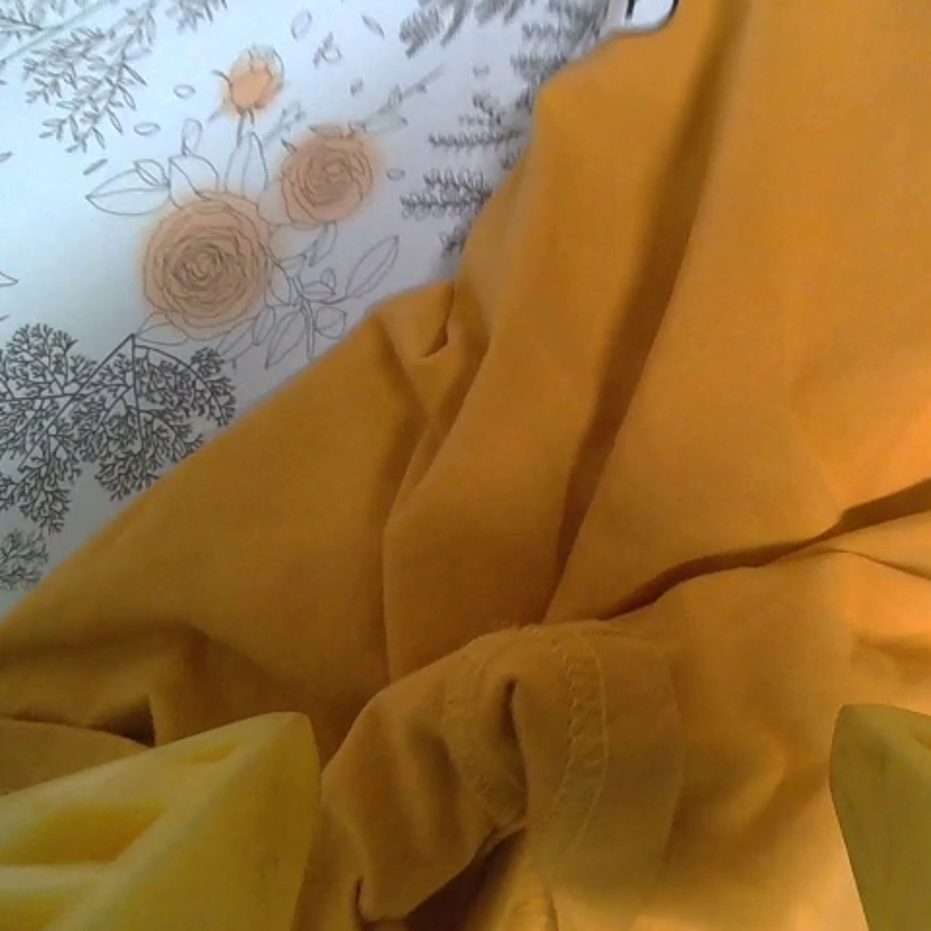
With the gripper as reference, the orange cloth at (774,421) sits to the right.
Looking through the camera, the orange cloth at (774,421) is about 16.9 centimeters away.
